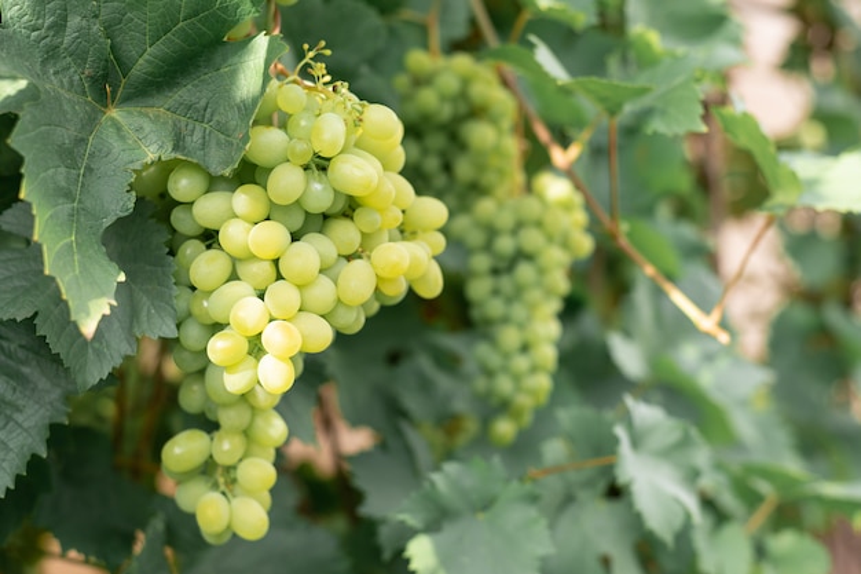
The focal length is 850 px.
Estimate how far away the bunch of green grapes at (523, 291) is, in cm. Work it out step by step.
Endpoints: (484, 197), (525, 427)
True size: about 24.0 cm
Size in the image = sqrt((525 - 484)^2 + (427 - 197)^2) = 234 px
Depth = focal length * true size / size in the image = 850 * 24.0 / 234 = 87.2 cm
